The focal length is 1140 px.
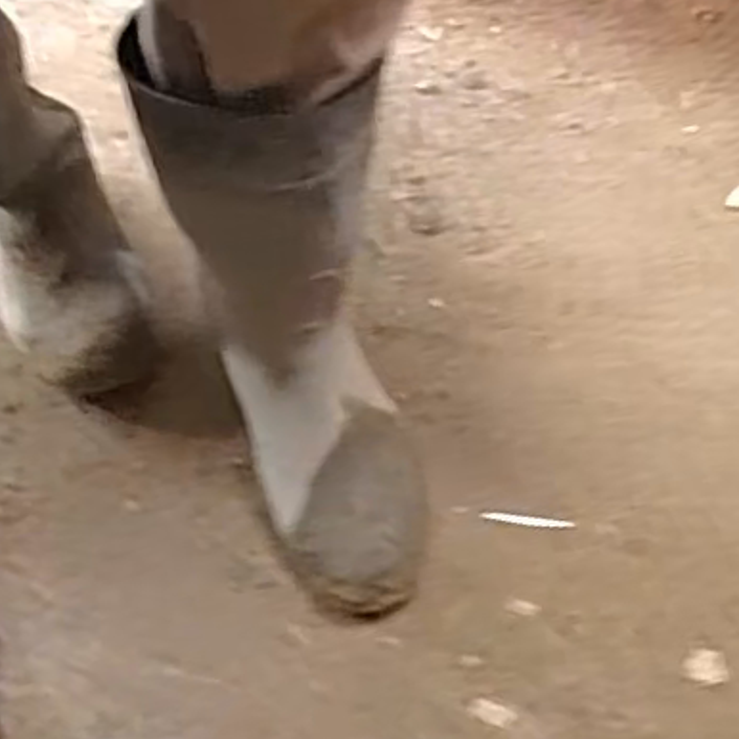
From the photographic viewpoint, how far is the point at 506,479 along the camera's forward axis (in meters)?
0.82

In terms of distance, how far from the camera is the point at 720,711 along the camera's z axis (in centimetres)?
70.6

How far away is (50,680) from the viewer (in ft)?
2.58

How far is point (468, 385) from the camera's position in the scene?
88.0 centimetres

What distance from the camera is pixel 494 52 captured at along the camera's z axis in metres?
1.08

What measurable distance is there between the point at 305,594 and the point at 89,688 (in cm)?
14.8

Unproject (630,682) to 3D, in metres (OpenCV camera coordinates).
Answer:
(0.169, 0.201, 0.723)

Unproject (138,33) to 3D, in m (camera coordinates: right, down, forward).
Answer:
(-0.111, -0.166, 0.583)

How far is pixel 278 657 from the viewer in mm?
770

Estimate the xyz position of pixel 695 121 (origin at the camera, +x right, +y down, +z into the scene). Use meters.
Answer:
(0.292, -0.222, 0.989)

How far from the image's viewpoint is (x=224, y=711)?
758 millimetres

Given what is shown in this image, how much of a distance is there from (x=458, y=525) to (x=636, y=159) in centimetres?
37.4

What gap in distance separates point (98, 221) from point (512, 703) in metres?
0.48

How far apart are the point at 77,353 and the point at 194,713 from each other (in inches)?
10.85

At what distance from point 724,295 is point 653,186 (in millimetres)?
124

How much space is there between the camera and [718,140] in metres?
0.98

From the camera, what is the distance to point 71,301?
0.89 m
